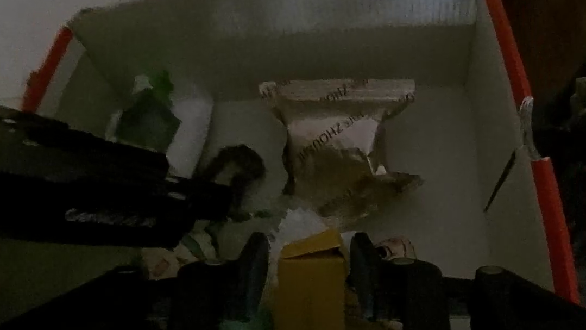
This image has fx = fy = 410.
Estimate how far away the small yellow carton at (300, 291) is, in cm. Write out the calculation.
Real size ≈ 3.1 cm
Edge pixels: (274, 291), (344, 293)
Apparent size = sqrt((344 - 274)^2 + (293 - 291)^2) = 70 px
Depth = focal length * real size / apparent size = 410 * 3.1 / 70 = 18.2 cm
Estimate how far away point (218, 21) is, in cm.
23.7
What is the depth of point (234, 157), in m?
0.265
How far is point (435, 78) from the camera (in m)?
0.264
